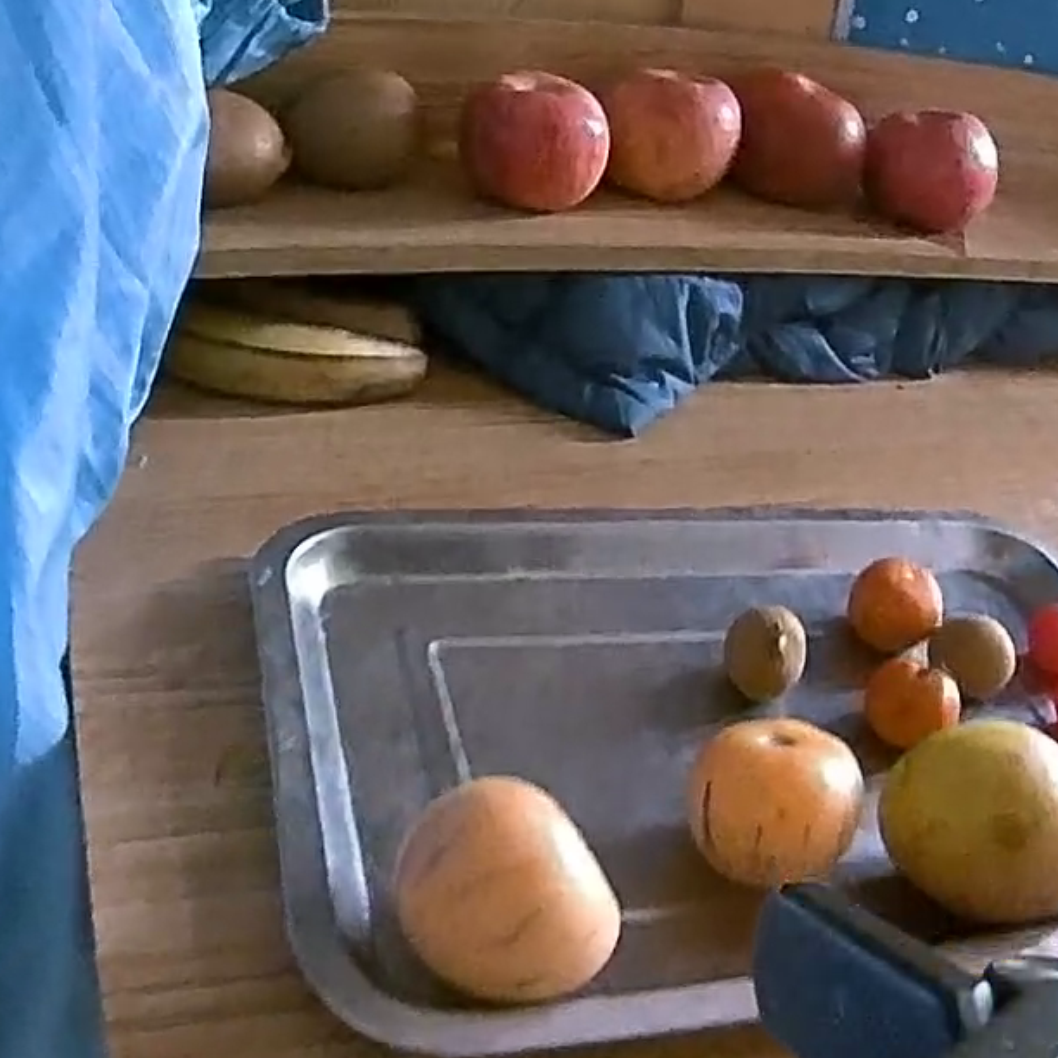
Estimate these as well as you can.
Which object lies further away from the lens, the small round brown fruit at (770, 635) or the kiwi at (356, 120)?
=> The kiwi is further away.
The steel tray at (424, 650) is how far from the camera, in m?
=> Estimated at 0.38m.
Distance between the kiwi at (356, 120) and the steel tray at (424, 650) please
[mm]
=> Best guess: 243mm.
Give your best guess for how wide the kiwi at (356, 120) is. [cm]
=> Around 5cm across.
